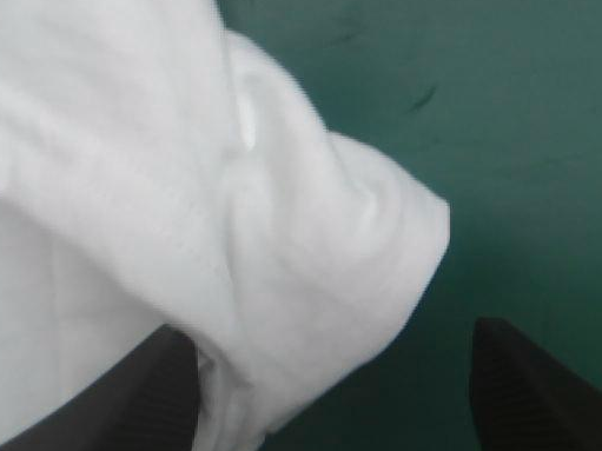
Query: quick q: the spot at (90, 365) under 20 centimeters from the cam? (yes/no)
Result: yes
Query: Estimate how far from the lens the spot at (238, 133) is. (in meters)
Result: about 0.132 meters
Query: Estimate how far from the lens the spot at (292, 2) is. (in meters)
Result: about 0.134 meters
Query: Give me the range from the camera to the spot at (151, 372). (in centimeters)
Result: about 9.8 centimeters
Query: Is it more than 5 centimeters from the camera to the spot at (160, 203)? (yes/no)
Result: yes
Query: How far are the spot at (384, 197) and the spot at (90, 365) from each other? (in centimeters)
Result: about 8.0 centimeters
